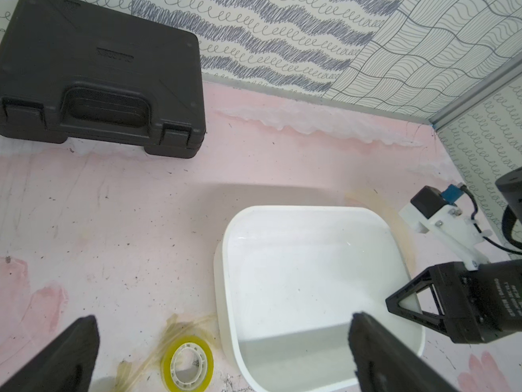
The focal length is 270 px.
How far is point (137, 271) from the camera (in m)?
0.29
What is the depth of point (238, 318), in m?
0.30
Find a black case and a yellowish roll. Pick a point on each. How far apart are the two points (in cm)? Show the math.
Black case: at (94, 73), depth ≈ 31.1 cm
Yellowish roll: at (187, 387), depth ≈ 24.7 cm
Difference across the image ≈ 31.7 cm
Depth difference = 31.1 − 24.7 = 6.4 cm
Total distance = √(difference across the image² + depth difference²) = √(31.7² + 6.4²) = 32.3 cm
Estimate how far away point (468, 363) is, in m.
0.39
